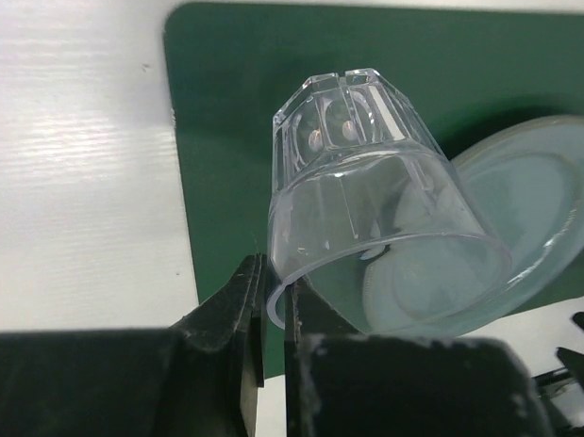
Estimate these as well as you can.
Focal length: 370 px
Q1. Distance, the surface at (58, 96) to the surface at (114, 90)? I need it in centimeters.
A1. approx 2.3 centimeters

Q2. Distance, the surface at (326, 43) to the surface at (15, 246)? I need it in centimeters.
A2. approx 19.1 centimeters

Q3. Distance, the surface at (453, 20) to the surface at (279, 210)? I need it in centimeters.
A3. approx 14.8 centimeters

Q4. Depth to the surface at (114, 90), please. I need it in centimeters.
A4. I'd estimate 16.4 centimeters.

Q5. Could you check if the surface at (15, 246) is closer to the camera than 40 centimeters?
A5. yes

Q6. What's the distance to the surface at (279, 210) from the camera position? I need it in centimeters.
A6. It's about 12.9 centimeters away.

